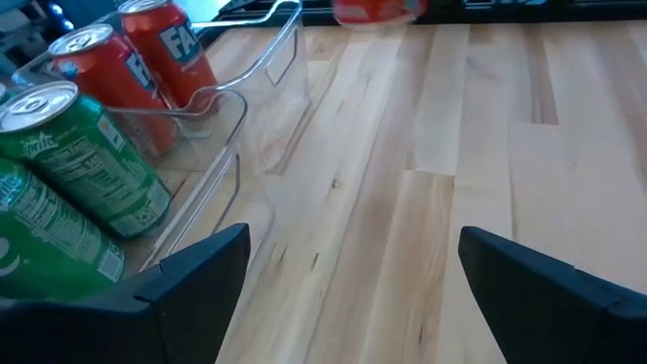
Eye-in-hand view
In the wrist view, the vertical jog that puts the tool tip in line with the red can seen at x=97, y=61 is 0.060 m up.
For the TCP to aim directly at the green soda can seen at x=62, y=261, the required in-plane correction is 0.180 m left and 0.061 m down.
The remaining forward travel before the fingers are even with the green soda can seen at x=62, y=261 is 0.081 m.
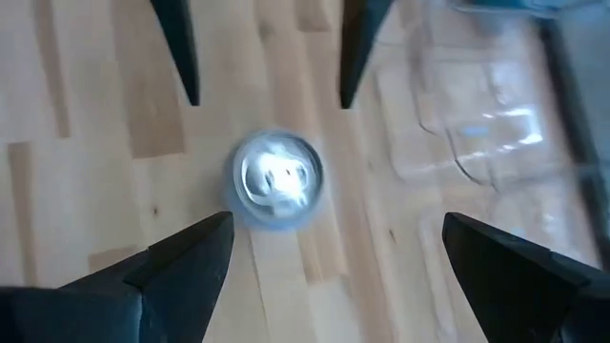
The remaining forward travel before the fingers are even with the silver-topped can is 0.069 m.
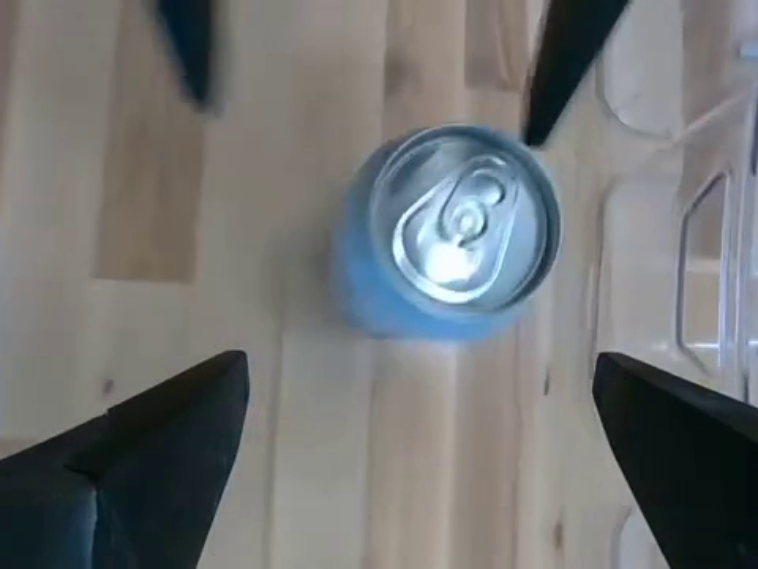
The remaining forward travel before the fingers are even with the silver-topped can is 0.036 m.
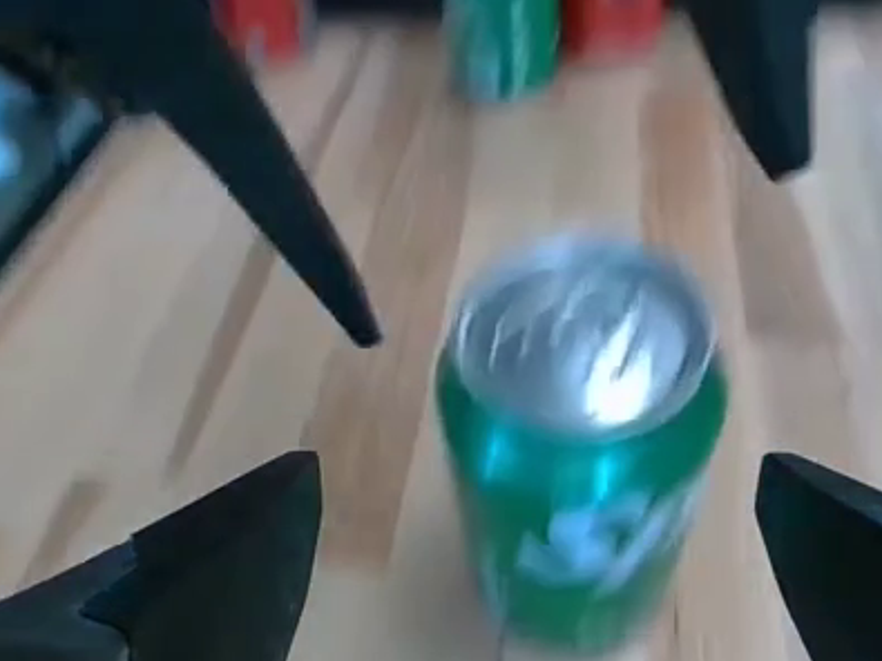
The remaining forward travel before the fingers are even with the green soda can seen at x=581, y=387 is 0.037 m.
